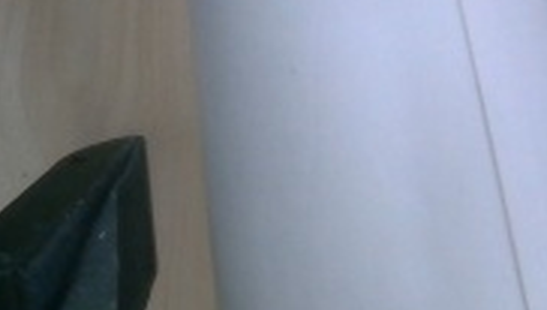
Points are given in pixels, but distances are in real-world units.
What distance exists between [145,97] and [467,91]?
0.412 feet

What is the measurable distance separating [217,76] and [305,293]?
0.028 meters

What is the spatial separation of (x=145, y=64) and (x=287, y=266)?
5.12 inches

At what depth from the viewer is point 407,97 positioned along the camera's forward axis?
0.065 m

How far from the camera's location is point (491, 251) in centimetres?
6.0

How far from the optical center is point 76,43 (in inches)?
7.25

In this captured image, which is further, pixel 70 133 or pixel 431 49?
pixel 70 133

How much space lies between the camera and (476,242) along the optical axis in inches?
2.36

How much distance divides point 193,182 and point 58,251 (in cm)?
10.2

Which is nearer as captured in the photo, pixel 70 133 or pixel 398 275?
pixel 398 275

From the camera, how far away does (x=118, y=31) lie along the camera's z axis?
0.187 metres

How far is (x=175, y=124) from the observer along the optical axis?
176 millimetres

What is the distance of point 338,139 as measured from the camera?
65mm

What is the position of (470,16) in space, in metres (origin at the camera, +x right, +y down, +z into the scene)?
(0.022, -0.015, 0.069)

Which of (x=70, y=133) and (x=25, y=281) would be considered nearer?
(x=25, y=281)

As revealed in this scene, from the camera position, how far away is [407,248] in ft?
0.197

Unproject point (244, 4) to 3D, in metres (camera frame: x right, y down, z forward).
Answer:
(-0.003, -0.017, 0.075)

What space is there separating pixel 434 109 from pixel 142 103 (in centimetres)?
12.4

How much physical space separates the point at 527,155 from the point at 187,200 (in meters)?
0.114

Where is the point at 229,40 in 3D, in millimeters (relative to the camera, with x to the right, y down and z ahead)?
(-5, -13, 75)

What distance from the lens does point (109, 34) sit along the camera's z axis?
0.186 m
